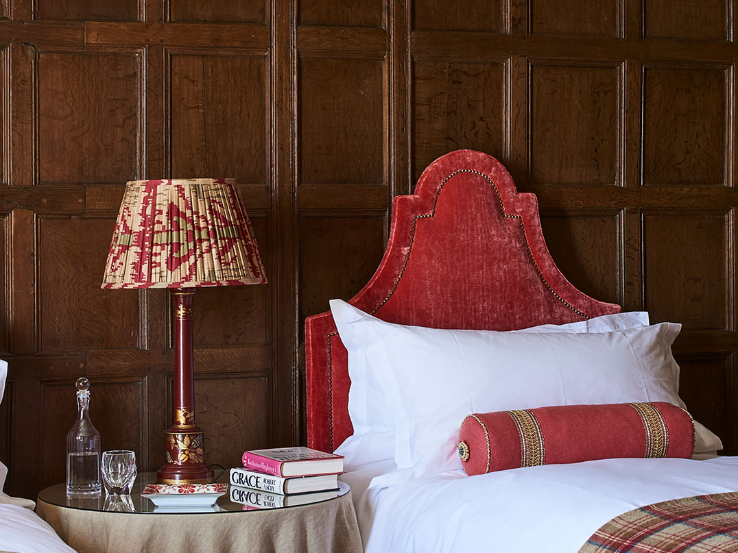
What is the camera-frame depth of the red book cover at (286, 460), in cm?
357.4
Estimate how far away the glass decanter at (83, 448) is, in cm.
364.5
